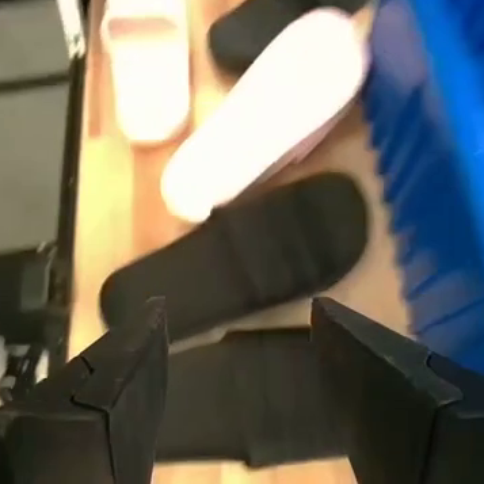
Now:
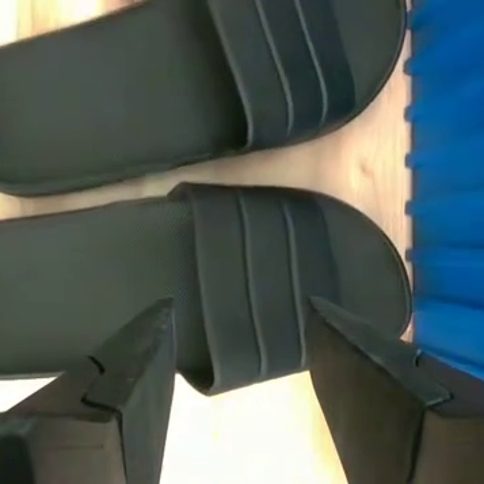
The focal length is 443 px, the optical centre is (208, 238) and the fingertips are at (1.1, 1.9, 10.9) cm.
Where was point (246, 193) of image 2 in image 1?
[266, 334]
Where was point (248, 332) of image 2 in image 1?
[274, 430]
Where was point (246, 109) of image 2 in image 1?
[257, 285]
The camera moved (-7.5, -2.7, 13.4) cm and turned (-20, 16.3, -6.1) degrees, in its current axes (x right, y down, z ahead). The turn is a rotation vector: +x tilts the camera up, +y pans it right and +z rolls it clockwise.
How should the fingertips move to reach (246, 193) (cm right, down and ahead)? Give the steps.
In image 1: (266, 334)
Lens distortion: small
Corrected for the turn = (266, 334) rotated by (20, -16.3, 6.1) degrees = (136, 176)
Disparity in x = 136 - 246 = -110 px
Pixels from centre = 136 - 208 = -72 px
Depth = (focal length * move right - pixels from centre * move ahead) / disparity = (443 * (-7.5) - (-72) * 13.4) / (-110) = (-3322.5 - (-964.8)) / (-110) = -2357.7 / (-110) = 21.4 cm
Right of the camera = (x - centre x) * depth / focal length = (246 - 208) * 21.4 / 443 = 1.8 cm
Down from the camera = (y - centre y) * depth / focal length = (193 - 238) * 21.4 / 443 = -2.2 cm
From the fingertips = (right, down, depth) - fingertips = (1.8, -2.2, 21.4) - (1.1, 1.9, 10.9) = (0.7, -4.1, 10.5) cm
Between the fingers? no
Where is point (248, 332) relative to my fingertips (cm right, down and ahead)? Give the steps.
In image 1: (274, 430)
Lens distortion: small
Corrected for the turn = (274, 430) rotated by (20, -16.3, 6.1) degrees = (135, 263)
Disparity in x = 135 - 248 = -113 px
Pixels from centre = 135 - 208 = -73 px
Depth = (focal length * move right - pixels from centre * move ahead) / disparity = (443 * (-7.5) - (-73) * 13.4) / (-113) = (-3322.5 - (-978.2)) / (-113) = -2344.3 / (-113) = 20.7 cm
Right of the camera = (x - centre x) * depth / focal length = (248 - 208) * 20.7 / 443 = 1.9 cm
Down from the camera = (y - centre y) * depth / focal length = (332 - 238) * 20.7 / 443 = 4.4 cm
From the fingertips = (right, down, depth) - fingertips = (1.9, 4.4, 20.7) - (1.1, 1.9, 10.9) = (0.8, 2.5, 9.8) cm
Between the fingers? no
